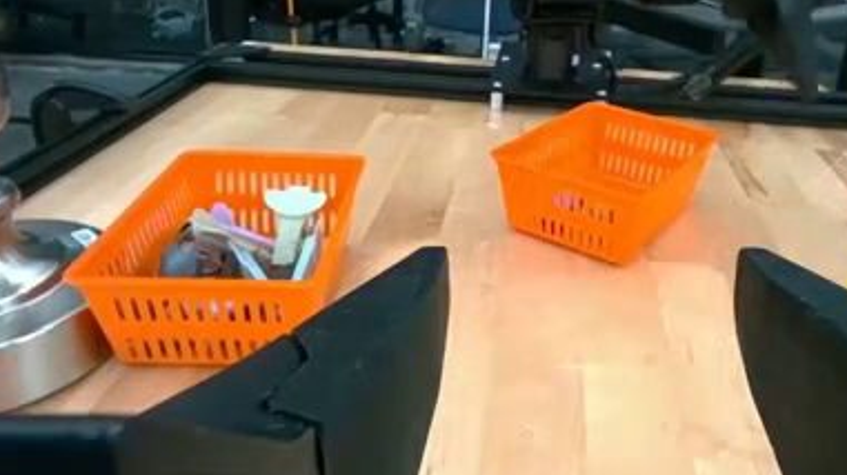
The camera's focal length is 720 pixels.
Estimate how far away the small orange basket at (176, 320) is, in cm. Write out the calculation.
Actual size ≈ 11.9 cm
Edge pixels: (83, 254), (341, 261)
Size in the image = √((341 - 83)² + (261 - 254)²) = 258 px
Depth = focal length · actual size / size in the image = 720 · 11.9 / 258 = 33.2 cm
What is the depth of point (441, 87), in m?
0.78
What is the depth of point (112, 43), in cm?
274.1
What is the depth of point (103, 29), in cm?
270.9
